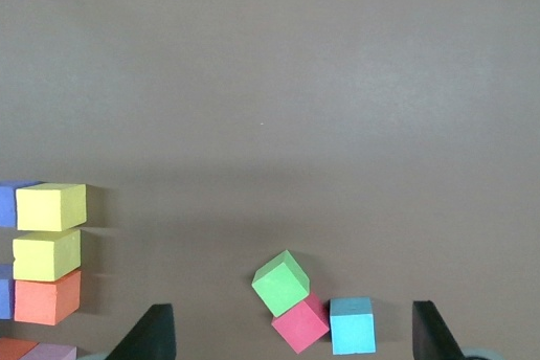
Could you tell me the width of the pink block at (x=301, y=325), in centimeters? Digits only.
7.1
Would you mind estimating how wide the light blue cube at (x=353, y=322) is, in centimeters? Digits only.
6.2
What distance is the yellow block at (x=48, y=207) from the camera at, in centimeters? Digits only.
56.4
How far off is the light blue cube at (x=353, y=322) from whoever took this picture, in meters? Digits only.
0.579
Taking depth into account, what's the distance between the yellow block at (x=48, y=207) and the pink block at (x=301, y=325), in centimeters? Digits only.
39.4
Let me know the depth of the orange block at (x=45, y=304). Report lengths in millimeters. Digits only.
582
